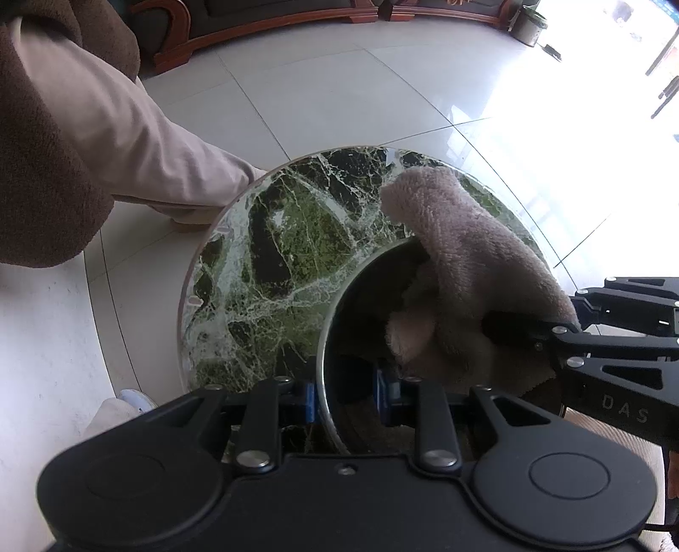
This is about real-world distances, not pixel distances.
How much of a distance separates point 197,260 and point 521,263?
0.637ft

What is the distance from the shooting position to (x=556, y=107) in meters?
1.125

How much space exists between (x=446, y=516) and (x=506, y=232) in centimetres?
13.0

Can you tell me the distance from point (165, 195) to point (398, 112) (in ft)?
2.659

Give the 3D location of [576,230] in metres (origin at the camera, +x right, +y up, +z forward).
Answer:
(0.786, 0.216, 0.867)

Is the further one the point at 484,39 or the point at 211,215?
the point at 484,39

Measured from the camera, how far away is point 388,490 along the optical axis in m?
0.053

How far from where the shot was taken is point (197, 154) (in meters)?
0.487

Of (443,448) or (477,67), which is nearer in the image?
(443,448)

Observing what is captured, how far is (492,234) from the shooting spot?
5.42 inches

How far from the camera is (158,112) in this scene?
1.223 ft

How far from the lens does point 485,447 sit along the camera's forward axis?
0.230 feet

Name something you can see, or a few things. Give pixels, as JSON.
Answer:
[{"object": "bowl", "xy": [340, 297]}]

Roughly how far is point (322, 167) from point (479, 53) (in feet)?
5.497

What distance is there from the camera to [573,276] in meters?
0.807

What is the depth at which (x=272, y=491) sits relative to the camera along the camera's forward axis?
2.05 inches

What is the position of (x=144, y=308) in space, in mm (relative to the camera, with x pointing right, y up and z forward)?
(-476, -36, 633)

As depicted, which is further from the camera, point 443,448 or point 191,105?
point 191,105
